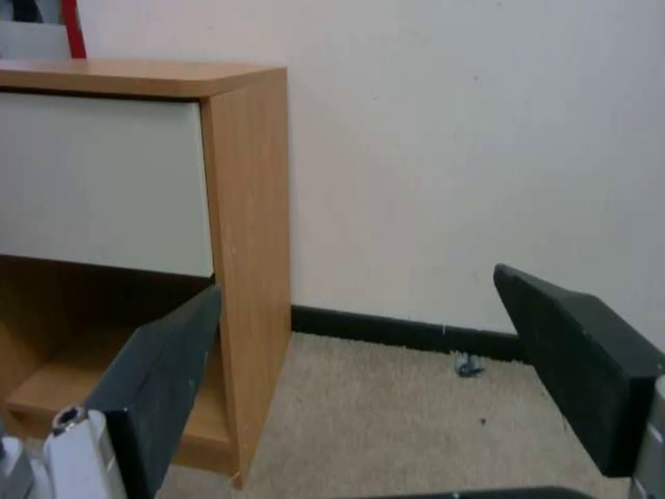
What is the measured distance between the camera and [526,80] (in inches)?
23.88

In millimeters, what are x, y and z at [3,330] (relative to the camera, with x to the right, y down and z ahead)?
(-520, 94, 525)

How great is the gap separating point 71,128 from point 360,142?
463 mm

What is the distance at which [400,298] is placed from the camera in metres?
0.78

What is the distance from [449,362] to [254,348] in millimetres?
487

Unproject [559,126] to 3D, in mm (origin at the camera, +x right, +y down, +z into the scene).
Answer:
(423, -176, 627)

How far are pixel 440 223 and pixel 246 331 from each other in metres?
0.43

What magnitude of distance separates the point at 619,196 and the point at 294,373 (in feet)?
2.34

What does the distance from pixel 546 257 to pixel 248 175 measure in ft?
2.06

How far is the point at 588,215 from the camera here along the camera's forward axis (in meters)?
0.68

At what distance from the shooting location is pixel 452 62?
0.61 meters

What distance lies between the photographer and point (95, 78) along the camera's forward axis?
33.7 cm

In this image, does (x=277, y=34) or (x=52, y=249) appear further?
(x=277, y=34)

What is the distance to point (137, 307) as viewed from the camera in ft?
2.42

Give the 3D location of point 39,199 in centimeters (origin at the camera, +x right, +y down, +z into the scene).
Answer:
(-34.8, -4.6, 39.4)

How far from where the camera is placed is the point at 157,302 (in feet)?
2.48

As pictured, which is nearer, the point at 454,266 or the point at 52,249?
the point at 52,249

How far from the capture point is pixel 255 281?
0.54 metres

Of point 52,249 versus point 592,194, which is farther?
point 592,194

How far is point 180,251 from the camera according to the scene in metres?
0.40

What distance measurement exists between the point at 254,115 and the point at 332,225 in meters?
0.30
